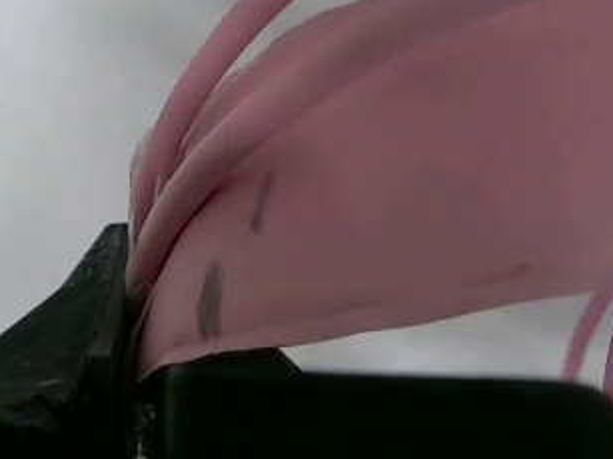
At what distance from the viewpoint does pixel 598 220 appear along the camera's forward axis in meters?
0.080

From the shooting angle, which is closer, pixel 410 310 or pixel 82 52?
pixel 410 310

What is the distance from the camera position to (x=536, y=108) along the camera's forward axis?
8.6 centimetres

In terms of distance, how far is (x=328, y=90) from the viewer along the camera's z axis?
97mm

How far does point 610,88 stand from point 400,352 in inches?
9.17

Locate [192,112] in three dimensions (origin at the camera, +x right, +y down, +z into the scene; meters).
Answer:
(-0.017, -0.018, 0.116)

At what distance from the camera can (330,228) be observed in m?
0.090

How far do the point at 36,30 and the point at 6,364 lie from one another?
193mm

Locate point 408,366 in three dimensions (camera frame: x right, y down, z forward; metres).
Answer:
(0.037, 0.052, 0.313)

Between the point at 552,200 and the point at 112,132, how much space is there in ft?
0.673

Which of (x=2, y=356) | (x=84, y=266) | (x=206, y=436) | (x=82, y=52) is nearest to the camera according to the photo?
(x=206, y=436)

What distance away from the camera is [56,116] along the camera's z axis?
25.8cm

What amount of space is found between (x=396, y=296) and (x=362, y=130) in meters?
0.021

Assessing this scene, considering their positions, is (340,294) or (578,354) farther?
(578,354)

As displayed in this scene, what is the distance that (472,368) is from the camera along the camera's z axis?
0.317m

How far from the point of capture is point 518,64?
0.289 feet

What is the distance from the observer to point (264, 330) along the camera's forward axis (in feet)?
0.285

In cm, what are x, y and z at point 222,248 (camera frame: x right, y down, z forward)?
(-1.0, 0.2, 9.6)

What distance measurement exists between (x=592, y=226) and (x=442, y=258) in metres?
0.014

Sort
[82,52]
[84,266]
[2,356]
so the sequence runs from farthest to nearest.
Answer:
1. [82,52]
2. [84,266]
3. [2,356]

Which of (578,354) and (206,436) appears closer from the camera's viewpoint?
(206,436)

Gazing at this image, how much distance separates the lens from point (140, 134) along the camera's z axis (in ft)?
0.867
